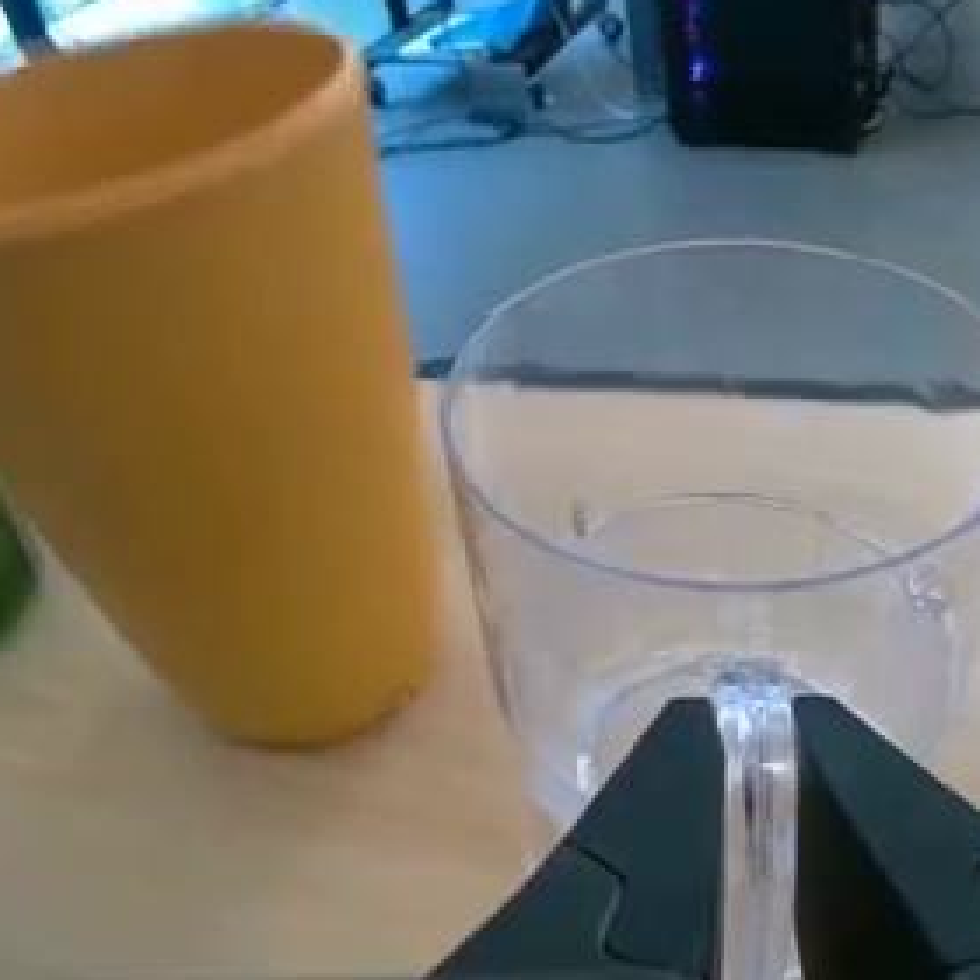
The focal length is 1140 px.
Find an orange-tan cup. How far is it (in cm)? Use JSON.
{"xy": [92, 222], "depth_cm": 15.3}
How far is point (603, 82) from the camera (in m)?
3.304
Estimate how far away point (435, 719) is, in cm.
24.1
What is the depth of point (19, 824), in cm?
23.2
